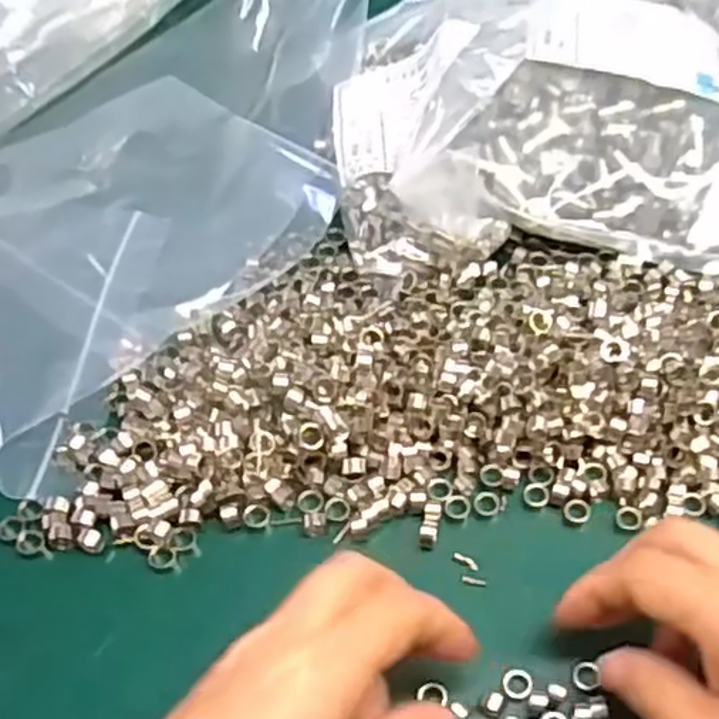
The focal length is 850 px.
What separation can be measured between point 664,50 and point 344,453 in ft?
0.843

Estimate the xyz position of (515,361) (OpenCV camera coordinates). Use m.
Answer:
(0.066, 0.002, 0.355)

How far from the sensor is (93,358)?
0.393 m

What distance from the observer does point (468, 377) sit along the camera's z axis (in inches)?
13.86

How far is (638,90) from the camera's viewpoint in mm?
433

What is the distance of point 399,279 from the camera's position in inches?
16.07

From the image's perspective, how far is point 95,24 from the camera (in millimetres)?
494

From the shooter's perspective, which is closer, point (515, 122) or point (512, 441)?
point (512, 441)

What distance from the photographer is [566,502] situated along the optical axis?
1.083 feet

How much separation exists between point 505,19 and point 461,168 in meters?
0.098

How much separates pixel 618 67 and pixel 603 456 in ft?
0.660

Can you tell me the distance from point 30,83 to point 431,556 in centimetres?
31.7

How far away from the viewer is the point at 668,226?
0.402 m

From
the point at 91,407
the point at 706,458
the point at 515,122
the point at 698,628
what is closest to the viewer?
the point at 698,628

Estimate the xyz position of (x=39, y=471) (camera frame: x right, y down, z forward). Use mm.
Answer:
(-124, 48, 358)

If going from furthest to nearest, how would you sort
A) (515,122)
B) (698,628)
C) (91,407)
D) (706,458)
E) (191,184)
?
(191,184), (515,122), (91,407), (706,458), (698,628)

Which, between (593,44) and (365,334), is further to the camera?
(593,44)

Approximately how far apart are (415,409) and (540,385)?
0.171ft

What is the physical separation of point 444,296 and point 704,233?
12.4 cm

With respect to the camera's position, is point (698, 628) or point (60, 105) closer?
point (698, 628)

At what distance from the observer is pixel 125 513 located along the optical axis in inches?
13.33

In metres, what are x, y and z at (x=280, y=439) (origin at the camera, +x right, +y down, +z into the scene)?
(-0.030, 0.034, 0.347)

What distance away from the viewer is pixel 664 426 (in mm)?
335
